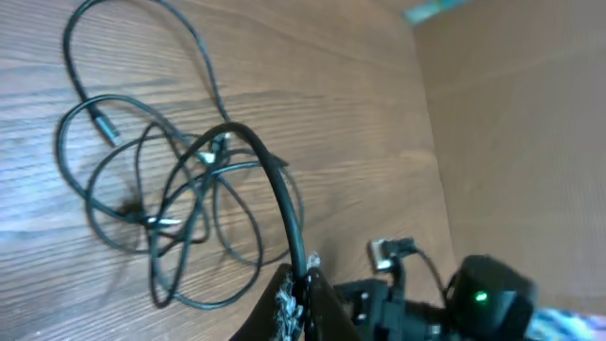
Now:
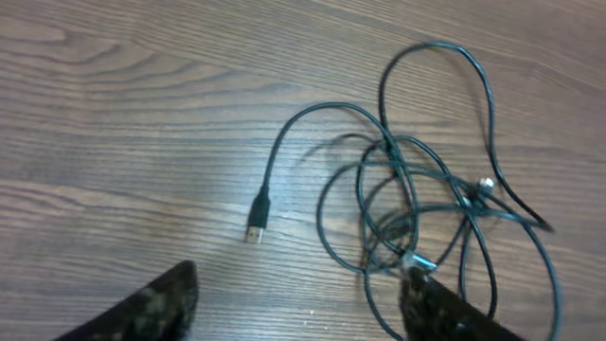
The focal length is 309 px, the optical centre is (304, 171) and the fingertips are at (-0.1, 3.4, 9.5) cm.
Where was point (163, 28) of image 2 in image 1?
out of view
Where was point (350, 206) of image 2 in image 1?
[60, 195]
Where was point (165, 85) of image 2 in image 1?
out of view
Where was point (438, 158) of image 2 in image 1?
[164, 119]
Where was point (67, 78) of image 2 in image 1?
out of view
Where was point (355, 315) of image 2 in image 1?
[108, 308]
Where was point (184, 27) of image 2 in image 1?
out of view
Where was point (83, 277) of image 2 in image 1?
out of view
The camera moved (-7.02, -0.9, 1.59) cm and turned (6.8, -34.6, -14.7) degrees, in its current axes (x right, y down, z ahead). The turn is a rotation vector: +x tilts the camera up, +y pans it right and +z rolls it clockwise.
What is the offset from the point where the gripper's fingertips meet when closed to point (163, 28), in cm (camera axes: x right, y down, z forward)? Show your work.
Match in image 1: out of view, so can't triangulate
Depth ≈ 26.7 cm
Right of the camera ≈ -12.3 cm
Down from the camera ≈ -12.5 cm
Offset = (right, down, depth) - fingertips = (-12.3, -12.5, 26.7) - (-0.1, 3.4, 9.5) = (-12.2, -15.9, 17.2) cm
If I closed now, would that point be between the fingertips? no
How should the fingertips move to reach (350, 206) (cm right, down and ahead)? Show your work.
Match in image 1: (60, 195)
Lens distortion: small
Without the rotation = (60, 195) rotated by (-6.8, 34.6, 14.7) degrees = (279, 195)
Disparity in x = 279 - 350 = -71 px
Pixels from centre = 279 - 304 = -25 px
Depth = (focal length × move right - pixels from centre × move ahead) / disparity = (309 × (-7.02) - (-25) × 1.59) / (-71) = (-2169.18 - (-39.75)) / (-71) = -2129.43 / (-71) = 30.0 cm
Right of the camera = (x - centre x) × depth / focal length = (350 - 304) × 30.0 / 309 = 4.5 cm
Down from the camera = (y - centre y) × depth / focal length = (206 - 171) × 30.0 / 309 = 3.4 cm
Offset = (right, down, depth) - fingertips = (4.5, 3.4, 30.0) - (-0.1, 3.4, 9.5) = (4.6, 0.0, 20.5) cm
If I closed now, would that point be between the fingertips? no
